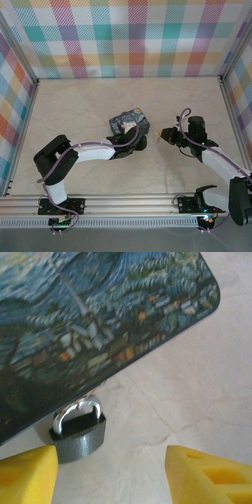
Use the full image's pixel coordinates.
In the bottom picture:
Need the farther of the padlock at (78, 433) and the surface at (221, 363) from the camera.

surface at (221, 363)

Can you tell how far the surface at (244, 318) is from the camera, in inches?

9.2

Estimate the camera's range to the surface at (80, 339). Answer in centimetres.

6.9

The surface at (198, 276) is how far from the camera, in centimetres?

10.0

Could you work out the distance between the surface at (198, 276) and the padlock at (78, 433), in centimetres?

9.7

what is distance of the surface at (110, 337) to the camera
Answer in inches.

2.9

